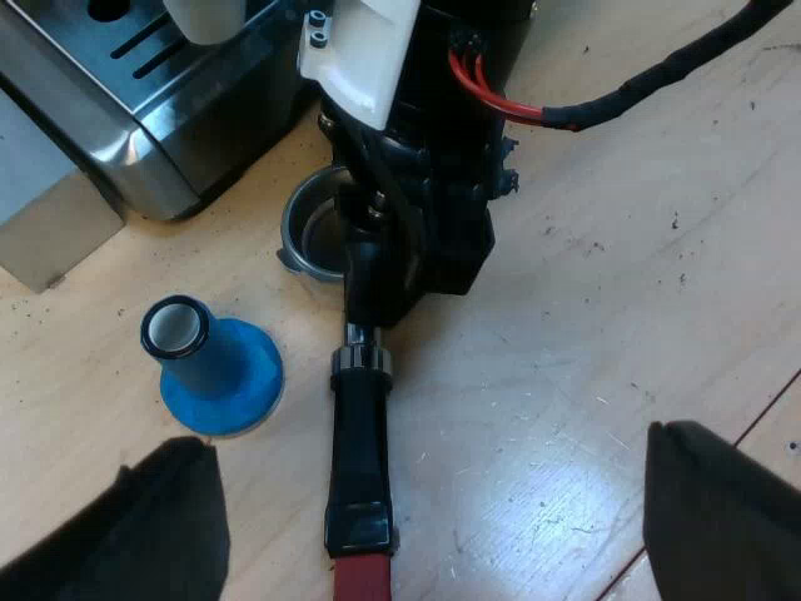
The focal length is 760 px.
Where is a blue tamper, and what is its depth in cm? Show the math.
Location: (213, 376)
Edge pixels: (182, 424), (230, 316)
Span in the image = √((230 − 182)² + (424 − 316)²) = 118 px
True span ≈ 4.9 cm
Depth = focal length × true span / span in the image = 760 × 4.9 / 118 = 31.6 cm
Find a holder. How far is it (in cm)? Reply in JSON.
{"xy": [361, 427], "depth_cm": 29.5}
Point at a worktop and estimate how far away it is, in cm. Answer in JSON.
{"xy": [601, 376], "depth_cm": 32.6}
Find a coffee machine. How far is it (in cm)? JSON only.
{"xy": [163, 113], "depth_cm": 31.6}
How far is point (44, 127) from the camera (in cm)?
33.1
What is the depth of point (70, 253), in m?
0.344
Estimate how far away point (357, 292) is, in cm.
28.8
